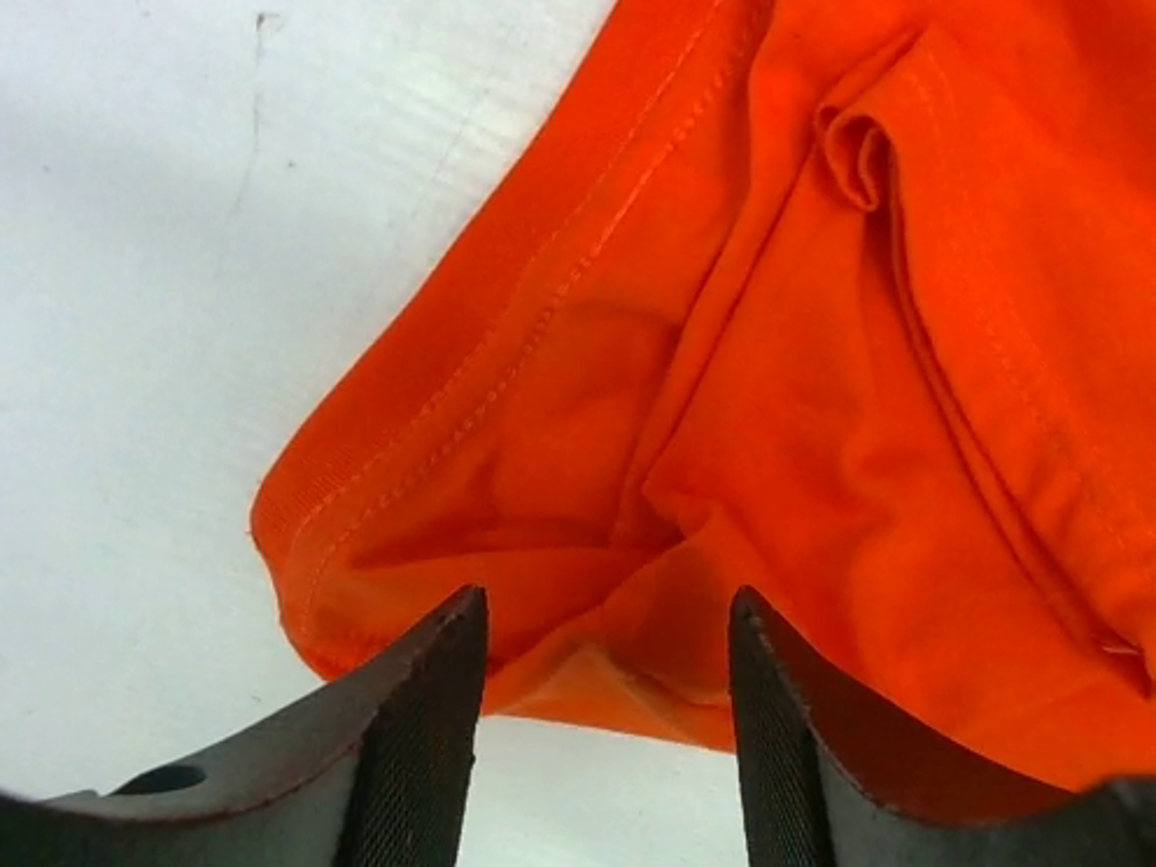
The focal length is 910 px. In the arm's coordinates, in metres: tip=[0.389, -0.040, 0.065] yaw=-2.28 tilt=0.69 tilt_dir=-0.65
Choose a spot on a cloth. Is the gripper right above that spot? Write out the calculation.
Cloth: at (917, 290)
Where the gripper would land: (615, 594)
Offset right in the picture ≈ 0.056 m
Offset up in the picture ≈ 0.060 m
Picture right, in the arm's axes = (cos(yaw), sin(yaw)) = (cos(-2.28), sin(-2.28)) = (-0.651, -0.759)
Picture up, in the arm's axes = (-sin(yaw), cos(yaw)) = (0.759, -0.651)
Move = offset right × picture right + offset up × picture up = 0.056 × (-0.651, -0.759) + 0.060 × (0.759, -0.651) = (0.009, -0.082) m
Goal = tip + move = (0.389, -0.040) + (0.009, -0.082) = (0.398, -0.122) m
Length of the move = √(0.009² + (-0.082)²) = 0.082 m
Lined up (within 0.02 m)? 0.082 ≥ 0.02, so no
